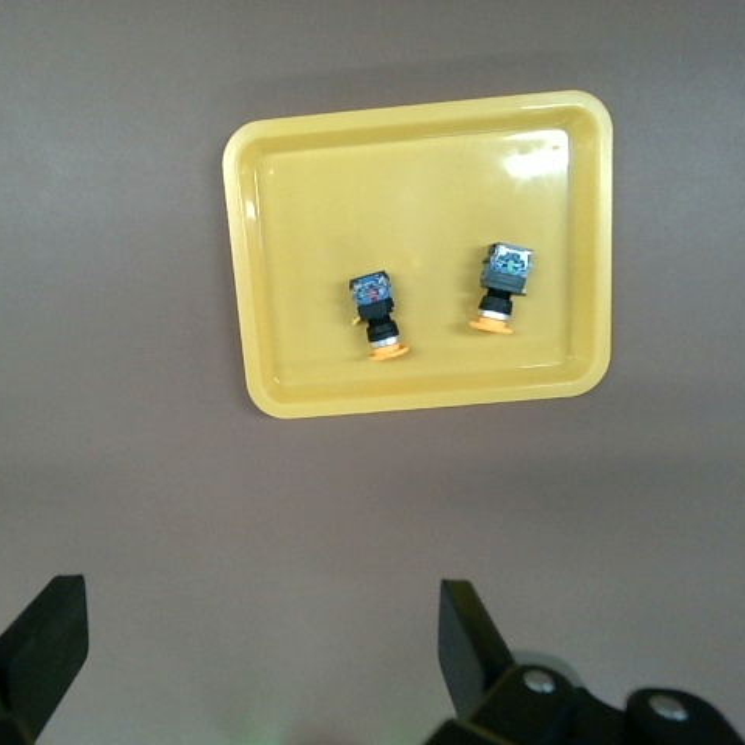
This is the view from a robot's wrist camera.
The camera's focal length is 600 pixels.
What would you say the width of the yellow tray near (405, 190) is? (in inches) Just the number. 13.2
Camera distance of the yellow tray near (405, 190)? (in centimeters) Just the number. 54.5
